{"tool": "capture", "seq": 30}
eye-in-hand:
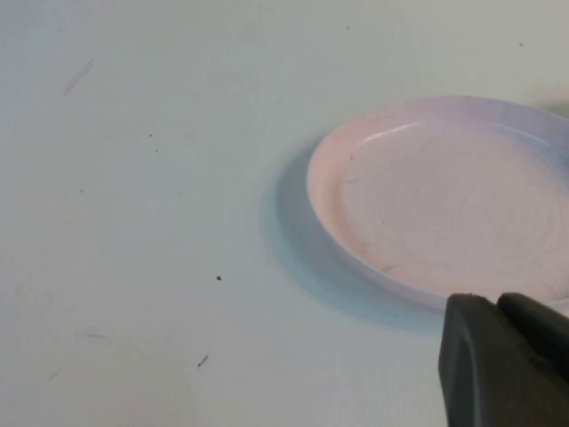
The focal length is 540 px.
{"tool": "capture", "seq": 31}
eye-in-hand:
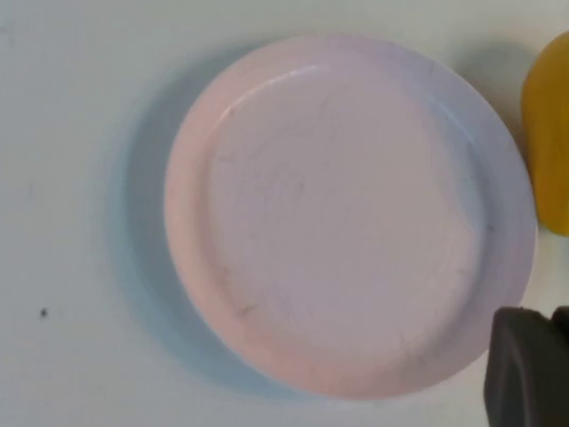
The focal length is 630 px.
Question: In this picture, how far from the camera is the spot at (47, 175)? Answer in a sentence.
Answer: The spot at (47, 175) sits about 31.2 centimetres away.

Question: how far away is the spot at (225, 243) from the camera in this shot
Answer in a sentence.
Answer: Its depth is about 31.1 centimetres.

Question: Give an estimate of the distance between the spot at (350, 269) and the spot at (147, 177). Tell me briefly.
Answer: approx 11.1 centimetres

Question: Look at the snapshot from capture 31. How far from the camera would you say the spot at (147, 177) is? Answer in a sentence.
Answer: I'd say 31.9 centimetres.

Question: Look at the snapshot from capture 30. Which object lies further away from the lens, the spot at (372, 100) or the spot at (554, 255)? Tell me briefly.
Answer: Looks like the spot at (372, 100).

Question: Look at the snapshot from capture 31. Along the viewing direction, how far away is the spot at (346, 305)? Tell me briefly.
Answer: 30.8 centimetres or so.

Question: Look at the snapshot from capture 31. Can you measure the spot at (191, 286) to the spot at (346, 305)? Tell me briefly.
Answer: Around 7.5 centimetres.

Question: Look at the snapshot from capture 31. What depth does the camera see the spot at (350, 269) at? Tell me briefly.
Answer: Somewhere near 31.4 centimetres.

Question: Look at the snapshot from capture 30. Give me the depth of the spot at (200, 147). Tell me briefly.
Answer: Looks like 38.3 centimetres.

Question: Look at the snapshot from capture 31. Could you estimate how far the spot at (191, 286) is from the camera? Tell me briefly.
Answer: About 29.6 centimetres from the camera.

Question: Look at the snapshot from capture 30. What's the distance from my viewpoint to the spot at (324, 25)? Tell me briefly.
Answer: Looks like 52.2 centimetres.

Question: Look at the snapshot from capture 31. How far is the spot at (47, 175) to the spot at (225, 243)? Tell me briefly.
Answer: 9.2 centimetres

